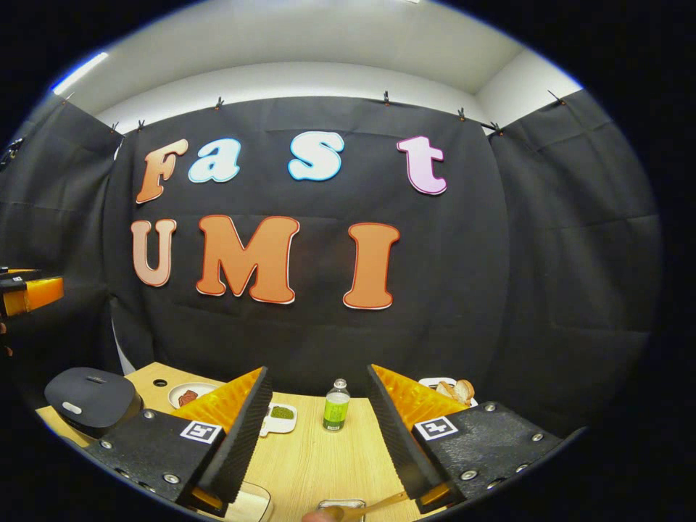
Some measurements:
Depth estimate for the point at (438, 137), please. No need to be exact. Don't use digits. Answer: eighty centimetres
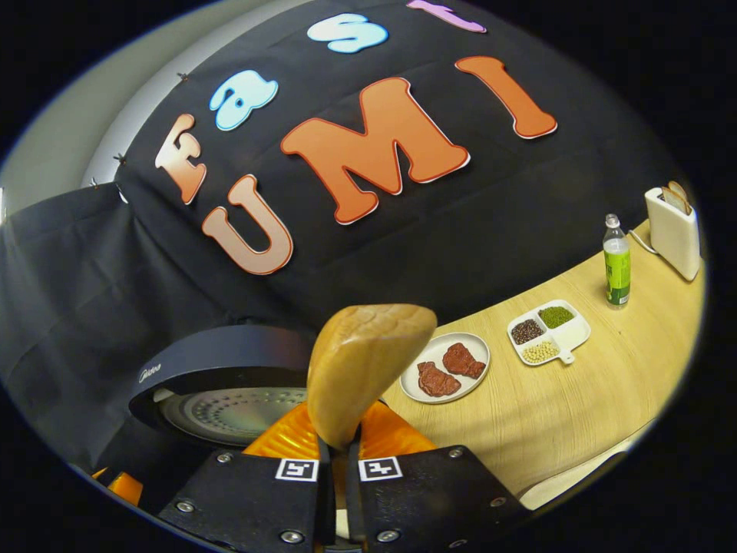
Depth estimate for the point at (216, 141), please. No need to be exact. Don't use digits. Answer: forty-nine centimetres
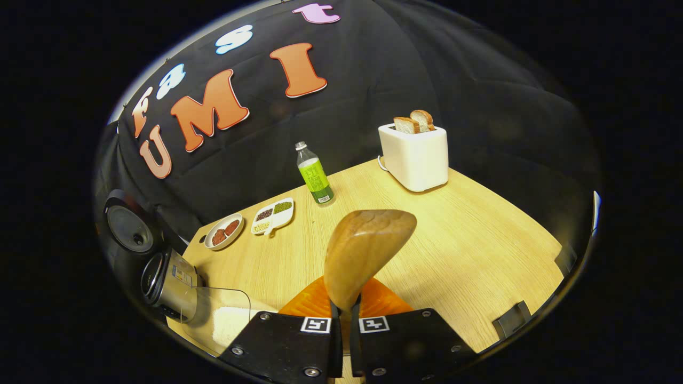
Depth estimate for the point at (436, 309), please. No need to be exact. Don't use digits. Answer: sixteen centimetres
